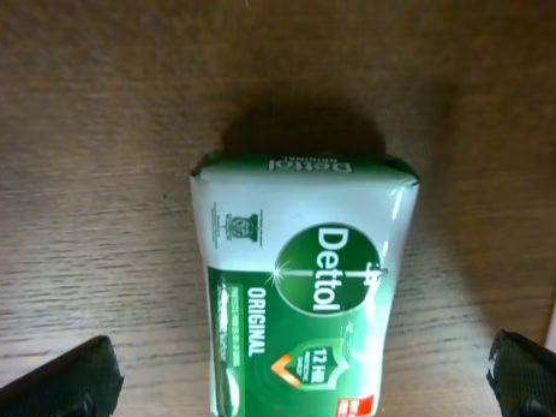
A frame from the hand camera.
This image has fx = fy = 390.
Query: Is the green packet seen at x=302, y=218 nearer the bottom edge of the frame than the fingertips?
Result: No
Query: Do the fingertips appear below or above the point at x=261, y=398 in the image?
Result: Above
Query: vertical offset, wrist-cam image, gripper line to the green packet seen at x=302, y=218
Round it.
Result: Up by 3 cm
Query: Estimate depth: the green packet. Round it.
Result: 10 cm
